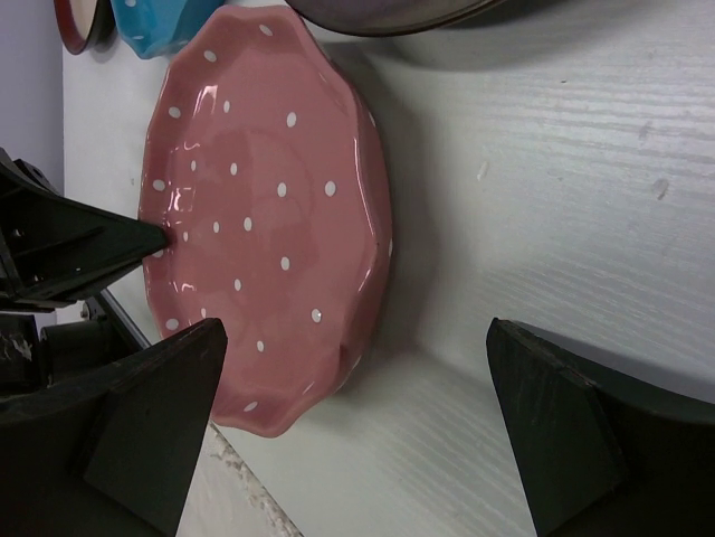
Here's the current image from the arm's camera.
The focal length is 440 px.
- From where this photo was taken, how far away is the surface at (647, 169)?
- 0.114 meters
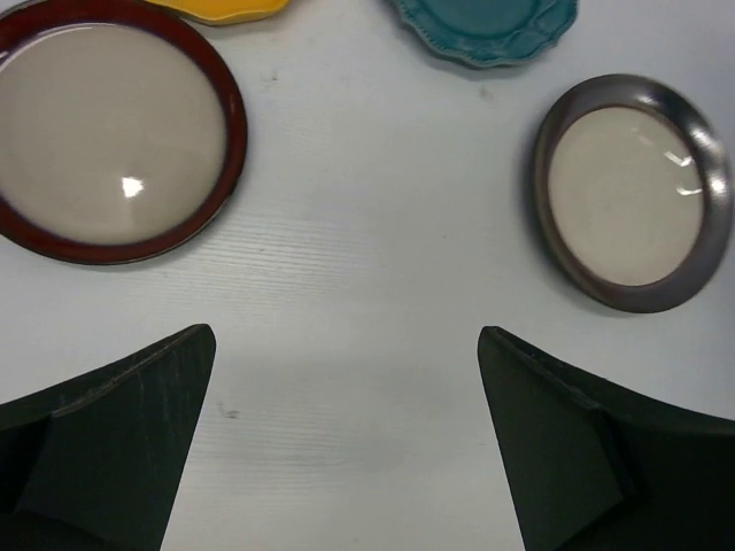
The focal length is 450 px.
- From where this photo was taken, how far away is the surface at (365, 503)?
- 0.364 meters
